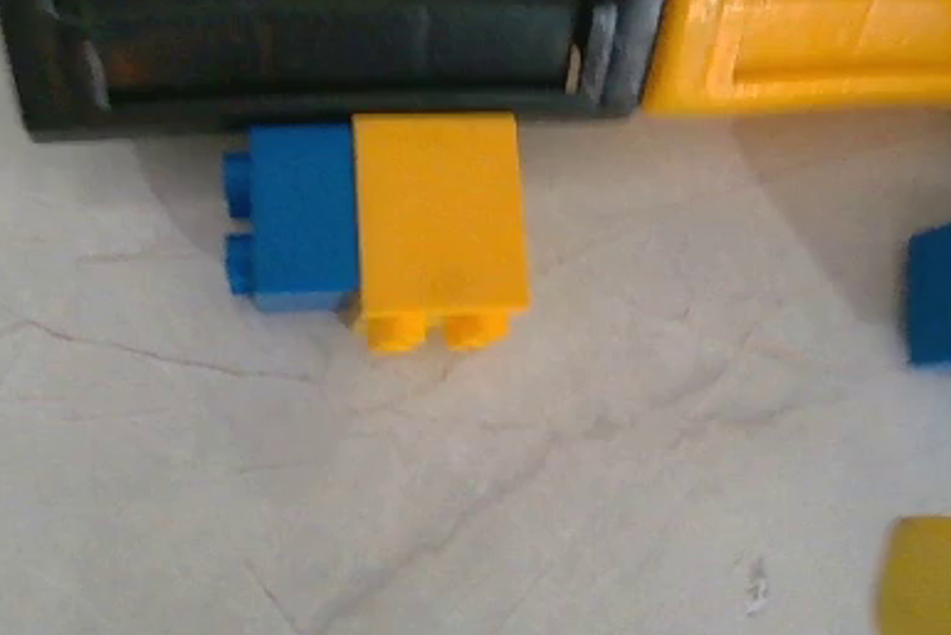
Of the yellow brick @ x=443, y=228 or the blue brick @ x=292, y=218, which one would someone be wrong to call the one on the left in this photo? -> The yellow brick.
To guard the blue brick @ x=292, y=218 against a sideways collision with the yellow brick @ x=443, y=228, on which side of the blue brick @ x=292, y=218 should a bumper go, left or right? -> Right.
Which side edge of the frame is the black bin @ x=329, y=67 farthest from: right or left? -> Right.
